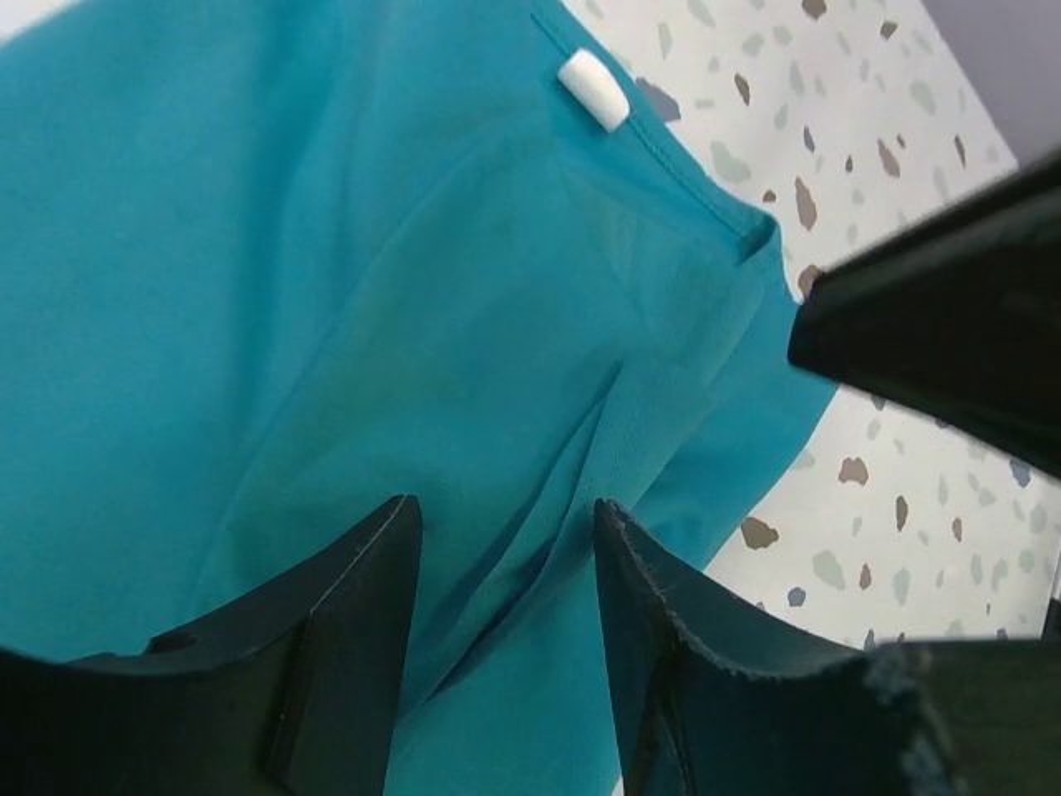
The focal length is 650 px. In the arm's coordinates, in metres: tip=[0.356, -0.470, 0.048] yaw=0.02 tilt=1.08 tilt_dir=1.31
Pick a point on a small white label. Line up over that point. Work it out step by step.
Small white label: pixel (587, 78)
Going straight down, the gripper lands at: (470, 510)
Gap right in the image ~ 0.038 m
Gap up in the image ~ 0.138 m
Image right, in the arm's axes = (cos(yaw), sin(yaw)) = (cos(0.02), sin(0.02)) = (1.000, 0.020)
Image up, in the arm's axes = (-sin(yaw), cos(yaw)) = (-0.020, 1.000)
Move = gap right * image right + gap up * image up = 0.038 * (1.000, 0.020) + 0.138 * (-0.020, 1.000) = (0.035, 0.139) m
Target = tip + move = (0.356, -0.470) + (0.035, 0.139) = (0.391, -0.331) m
Distance to move = sqrt(0.035**2 + 0.139**2) = 0.143 m
Lined up to begin with (within 0.02 m)? 0.143 >= 0.02, so no
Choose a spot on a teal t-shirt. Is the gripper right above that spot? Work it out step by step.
Teal t-shirt: pixel (334, 264)
Going straight down, the gripper lands at: (470, 510)
Gap right in the image ~ -0.038 m
Gap up in the image ~ 0.059 m
Image right, in the arm's axes = (cos(yaw), sin(yaw)) = (cos(0.02), sin(0.02)) = (1.000, 0.020)
Image up, in the arm's axes = (-sin(yaw), cos(yaw)) = (-0.020, 1.000)
Move = gap right * image right + gap up * image up = -0.038 * (1.000, 0.020) + 0.059 * (-0.020, 1.000) = (-0.039, 0.058) m
Target = tip + move = (0.356, -0.470) + (-0.039, 0.058) = (0.317, -0.412) m
Distance to move = sqrt((-0.039)**2 + 0.058**2) = 0.070 m
Lined up (within 0.02 m)? 0.070 >= 0.02, so no
